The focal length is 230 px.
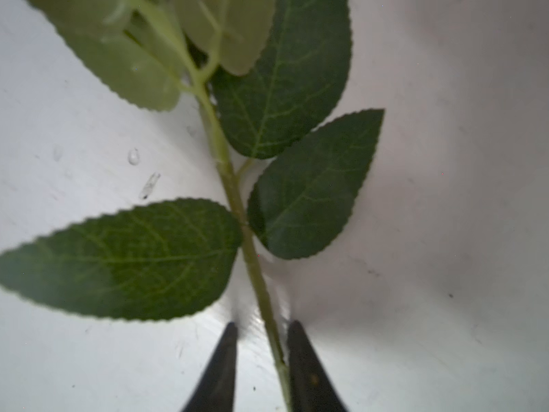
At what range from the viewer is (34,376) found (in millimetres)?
107

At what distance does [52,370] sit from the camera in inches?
4.15

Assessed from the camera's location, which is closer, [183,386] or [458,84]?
[458,84]

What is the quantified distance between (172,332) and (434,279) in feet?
0.351

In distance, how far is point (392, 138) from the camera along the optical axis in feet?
0.255

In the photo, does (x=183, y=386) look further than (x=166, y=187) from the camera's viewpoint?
Yes

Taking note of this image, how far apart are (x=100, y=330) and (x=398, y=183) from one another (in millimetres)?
134

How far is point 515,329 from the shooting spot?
0.095m

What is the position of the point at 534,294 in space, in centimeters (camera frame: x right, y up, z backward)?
(9.4, -3.0, -9.1)

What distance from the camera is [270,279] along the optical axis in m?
0.091

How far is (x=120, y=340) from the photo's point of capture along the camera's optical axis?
100mm

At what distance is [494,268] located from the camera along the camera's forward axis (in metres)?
0.088

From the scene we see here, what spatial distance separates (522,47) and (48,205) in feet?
0.540

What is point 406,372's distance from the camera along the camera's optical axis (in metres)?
0.101

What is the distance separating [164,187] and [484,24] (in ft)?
0.360

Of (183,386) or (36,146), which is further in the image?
(183,386)

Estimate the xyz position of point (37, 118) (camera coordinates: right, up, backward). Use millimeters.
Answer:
(-83, 29, -75)

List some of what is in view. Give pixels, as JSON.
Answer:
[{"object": "stem", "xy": [235, 199]}]
